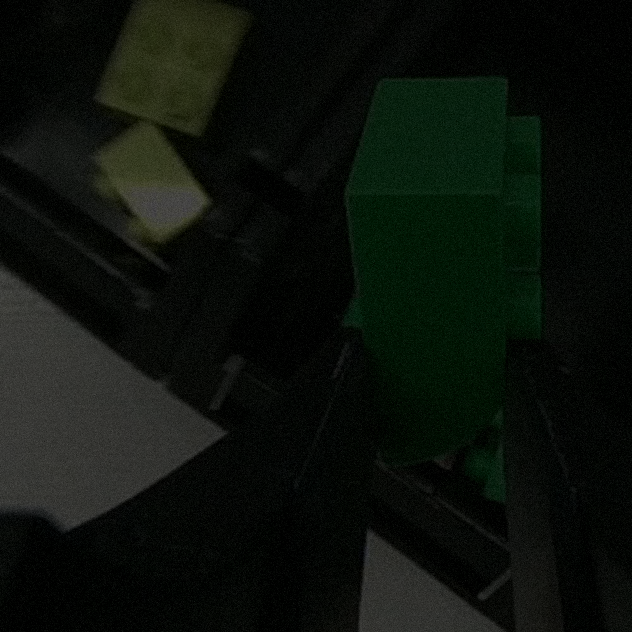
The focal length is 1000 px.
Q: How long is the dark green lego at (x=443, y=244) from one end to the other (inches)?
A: 2.1
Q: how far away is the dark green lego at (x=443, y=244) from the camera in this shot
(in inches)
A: 4.7
